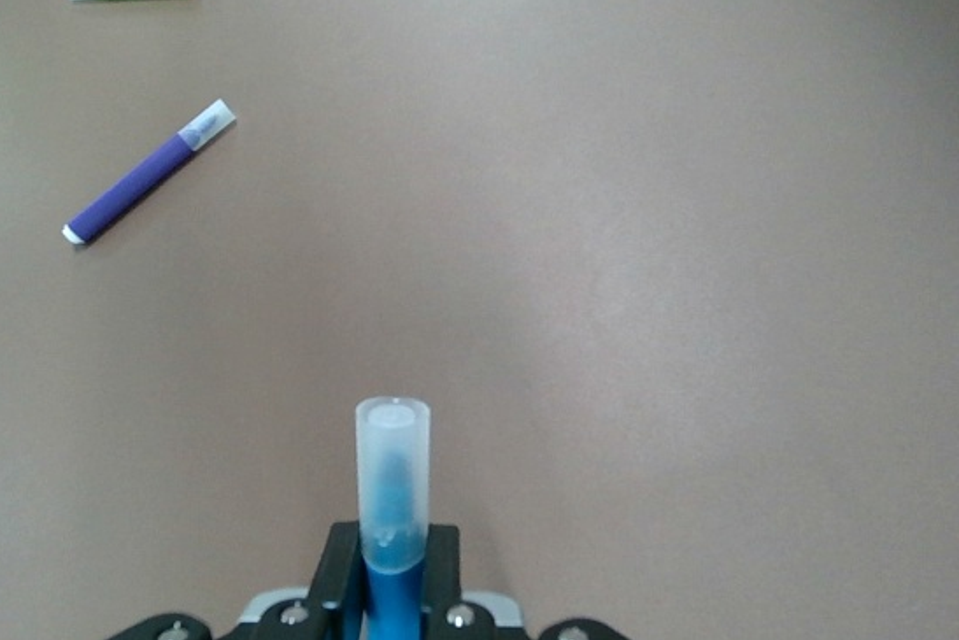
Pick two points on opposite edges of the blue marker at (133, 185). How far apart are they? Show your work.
Real size ≈ 13.0 cm
Endpoints: (68, 240), (227, 108)
Size in pixels = √((227 - 68)² + (240 - 108)²) = 207 px
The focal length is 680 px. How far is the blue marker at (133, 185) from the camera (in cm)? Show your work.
Distance = focal length · real size / size in pixels = 680 · 13.0 / 207 = 42.7 cm
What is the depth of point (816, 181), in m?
0.312
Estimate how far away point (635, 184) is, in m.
0.338
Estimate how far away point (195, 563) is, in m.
0.322
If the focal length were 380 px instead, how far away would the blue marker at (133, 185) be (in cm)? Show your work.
Distance = focal length · real size / size in pixels = 380 · 13.0 / 207 = 23.9 cm
